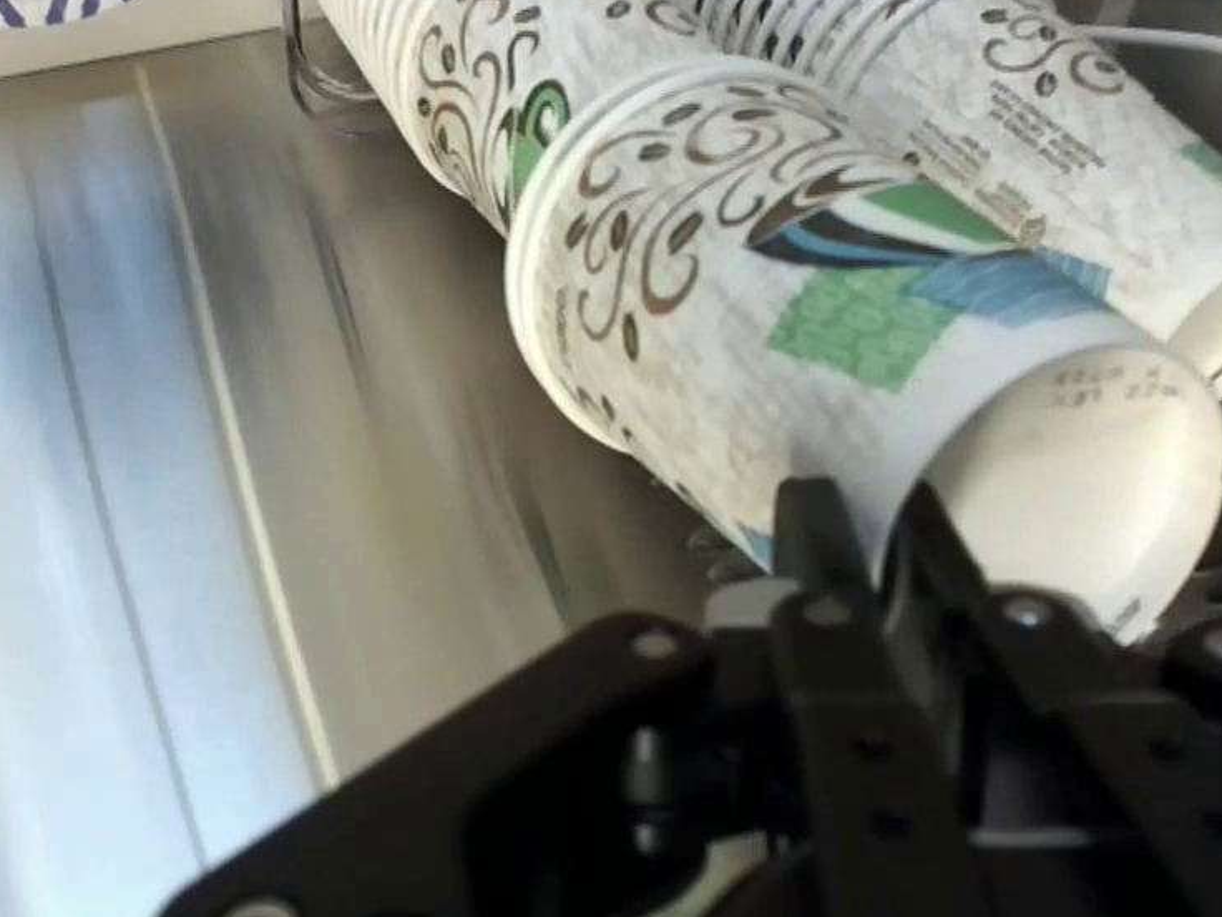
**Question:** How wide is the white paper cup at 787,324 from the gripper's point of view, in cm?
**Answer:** The physical width of the white paper cup at 787,324 comes out to 6.2 cm.

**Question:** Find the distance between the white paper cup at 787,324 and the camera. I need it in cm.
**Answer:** Measured from the camera, the white paper cup at 787,324 is 18.1 cm away.

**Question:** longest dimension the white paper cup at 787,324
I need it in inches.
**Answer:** Lengthwise, the white paper cup at 787,324 comes in at around 5.3 in.

